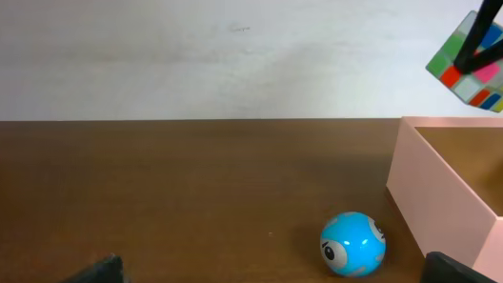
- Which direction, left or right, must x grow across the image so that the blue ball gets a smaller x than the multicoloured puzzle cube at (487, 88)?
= right
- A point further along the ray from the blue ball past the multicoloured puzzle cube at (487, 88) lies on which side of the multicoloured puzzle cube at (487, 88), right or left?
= right
